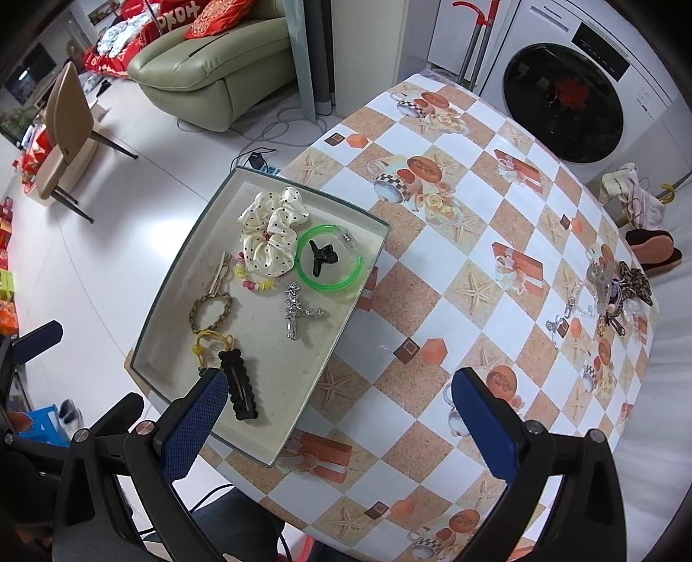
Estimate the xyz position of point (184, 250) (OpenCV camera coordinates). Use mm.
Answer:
(-188, -55, 283)

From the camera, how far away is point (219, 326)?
291 millimetres

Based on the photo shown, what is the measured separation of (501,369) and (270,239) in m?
0.317

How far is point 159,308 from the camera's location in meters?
0.278

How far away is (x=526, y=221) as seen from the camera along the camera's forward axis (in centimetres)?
31.9

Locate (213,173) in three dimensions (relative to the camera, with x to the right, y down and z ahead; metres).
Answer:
(-0.557, -0.544, 1.003)

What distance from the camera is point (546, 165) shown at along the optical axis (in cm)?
33.3

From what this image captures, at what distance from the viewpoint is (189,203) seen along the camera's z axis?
98.0 cm

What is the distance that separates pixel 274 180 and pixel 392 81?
79.8 cm

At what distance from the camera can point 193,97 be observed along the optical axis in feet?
2.281

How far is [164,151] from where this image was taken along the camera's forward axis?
3.453ft

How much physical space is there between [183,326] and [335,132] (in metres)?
0.347

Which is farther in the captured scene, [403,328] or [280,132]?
[280,132]

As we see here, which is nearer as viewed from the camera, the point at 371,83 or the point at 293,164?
the point at 293,164

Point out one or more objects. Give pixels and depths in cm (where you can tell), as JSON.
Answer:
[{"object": "washing machine", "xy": [571, 99]}, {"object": "polka-dot scrunchie", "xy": [270, 233], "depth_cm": 28.2}, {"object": "table", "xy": [475, 242], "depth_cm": 31.4}, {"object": "green bangle", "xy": [331, 283]}, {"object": "black snap clip", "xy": [240, 387], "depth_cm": 27.3}, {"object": "shallow grey tray", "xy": [168, 302], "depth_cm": 29.1}]

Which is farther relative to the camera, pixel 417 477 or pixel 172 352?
pixel 172 352

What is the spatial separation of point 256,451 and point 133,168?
161.1cm

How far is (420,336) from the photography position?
0.962ft
